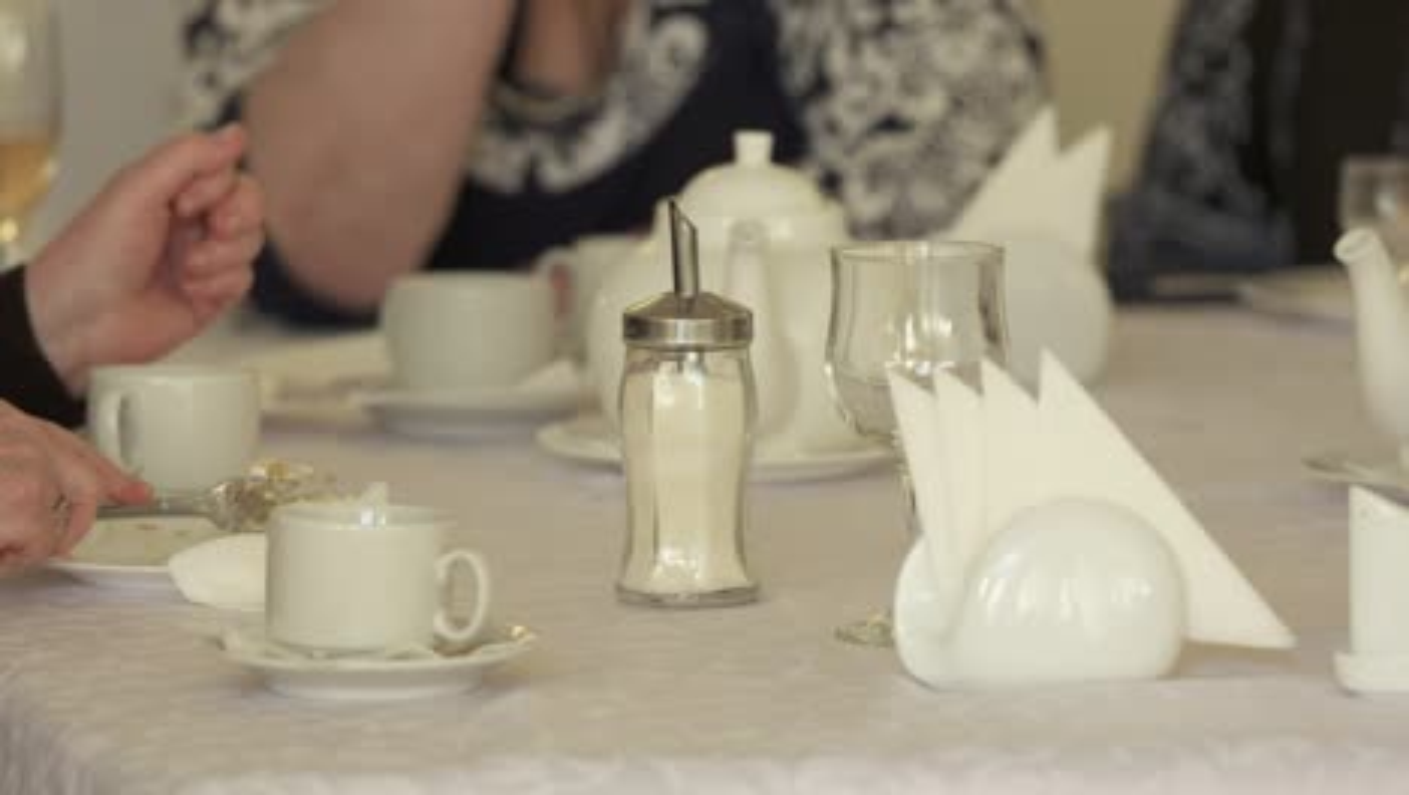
Okay, and how long is the white saucer seen at [763, 465]?
1. 0.30 metres
2. 0.11 metres
3. 0.07 metres
4. 0.19 metres
4. 0.19 metres
For the wine glass seen at [907, 341], is its width over 0.04 metres?
1. Yes
2. No
1. Yes
What does the glass sugar dispenser measure across?
1. 0.04 metres
2. 0.06 metres
2. 0.06 metres
